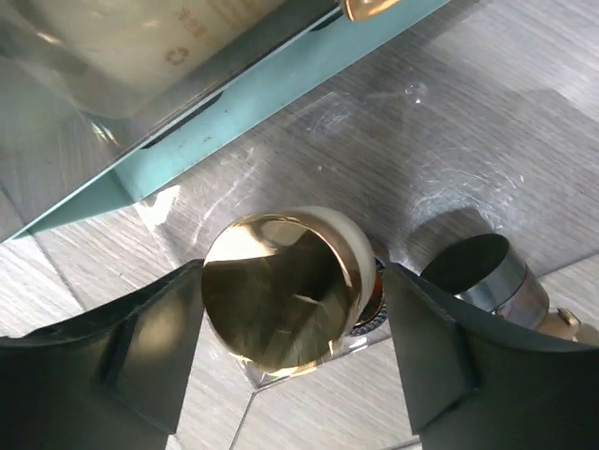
(1) Find out if the gold-topped round jar at (271,290) is farther than 0.068 m from the camera
Solution: Yes
(2) how about the spot at pixel (243,169), is it farther than 0.1 m from the camera
Solution: Yes
(3) How far off is the spot at pixel (253,223) from whoever took this picture (meters)? Roughly is fine. Just the number.
Solution: 0.12
(4) distance the gold-topped round jar at (271,290) and the spot at pixel (211,403)
(in meters) Roughly is fine. Just the number.
Solution: 0.16
(5) Let me know the depth of the spot at pixel (308,318). (in meters) Roughly is fine. Just the number.
Solution: 0.12
